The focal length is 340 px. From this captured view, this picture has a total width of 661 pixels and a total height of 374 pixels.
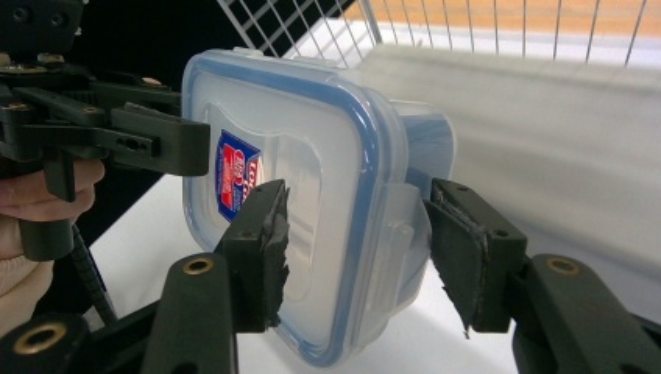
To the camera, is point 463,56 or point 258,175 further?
point 463,56

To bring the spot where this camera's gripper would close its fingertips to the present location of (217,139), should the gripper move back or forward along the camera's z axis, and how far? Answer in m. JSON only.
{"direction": "forward", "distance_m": 0.049}

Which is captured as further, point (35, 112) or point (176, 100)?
point (176, 100)

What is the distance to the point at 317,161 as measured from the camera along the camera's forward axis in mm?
97

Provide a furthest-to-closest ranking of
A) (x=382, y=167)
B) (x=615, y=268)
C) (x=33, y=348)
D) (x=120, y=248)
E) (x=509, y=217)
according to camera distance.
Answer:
(x=120, y=248), (x=509, y=217), (x=615, y=268), (x=382, y=167), (x=33, y=348)

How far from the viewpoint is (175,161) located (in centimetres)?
13.6

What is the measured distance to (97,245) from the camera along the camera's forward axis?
0.456 meters

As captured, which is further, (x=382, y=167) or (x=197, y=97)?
(x=197, y=97)

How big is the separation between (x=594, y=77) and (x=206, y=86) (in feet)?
1.029

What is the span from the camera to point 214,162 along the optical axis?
0.163m

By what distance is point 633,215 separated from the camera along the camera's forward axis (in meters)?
0.213

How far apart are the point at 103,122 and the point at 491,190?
0.256m

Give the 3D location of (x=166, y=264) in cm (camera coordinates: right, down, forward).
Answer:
(-18.6, 8.8, 38.3)

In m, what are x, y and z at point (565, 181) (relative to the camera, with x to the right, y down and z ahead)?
(0.171, -0.004, 0.245)

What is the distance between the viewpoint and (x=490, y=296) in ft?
0.232

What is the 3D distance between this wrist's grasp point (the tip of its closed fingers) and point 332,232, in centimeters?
2.3

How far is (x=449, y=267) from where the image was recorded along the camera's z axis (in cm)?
8.4

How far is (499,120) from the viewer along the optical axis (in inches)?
11.93

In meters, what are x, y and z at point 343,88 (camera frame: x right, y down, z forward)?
(0.004, -0.026, 0.088)

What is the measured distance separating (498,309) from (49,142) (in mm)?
158

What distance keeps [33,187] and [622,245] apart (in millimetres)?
336

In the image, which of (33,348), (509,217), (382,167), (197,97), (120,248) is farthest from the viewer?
(120,248)

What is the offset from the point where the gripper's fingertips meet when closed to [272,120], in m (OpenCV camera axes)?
(-0.029, -0.029, 0.005)

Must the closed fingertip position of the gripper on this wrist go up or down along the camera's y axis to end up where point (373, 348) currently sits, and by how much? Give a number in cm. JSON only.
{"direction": "down", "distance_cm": 10.9}

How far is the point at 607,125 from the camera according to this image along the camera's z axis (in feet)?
0.848

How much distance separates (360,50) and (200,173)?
14.96 inches

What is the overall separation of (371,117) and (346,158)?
0.041ft
